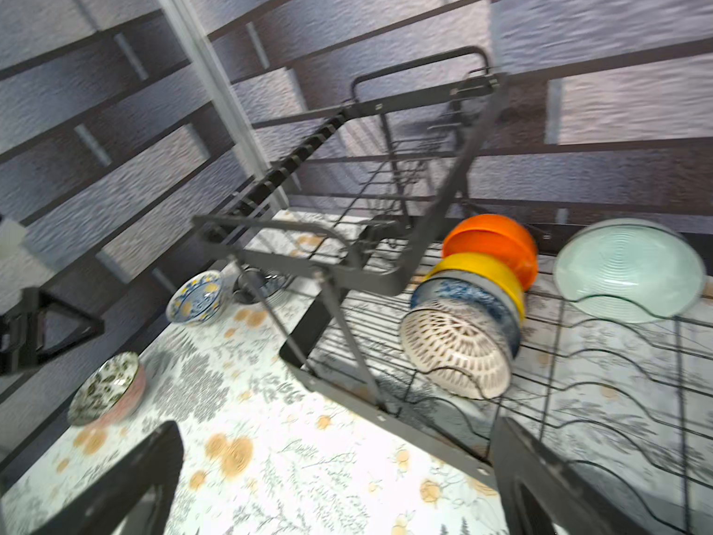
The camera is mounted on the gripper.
The distance from the fingertips to the dish rack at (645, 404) is thirty-five centimetres.
The left/right gap between the gripper fingers and the pale green gridded bowl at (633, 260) measures thirty-one centimetres right.
Ignoring sideways offset, the pale green gridded bowl is ahead of the fingertips along the gripper's axis by twenty-three centimetres.
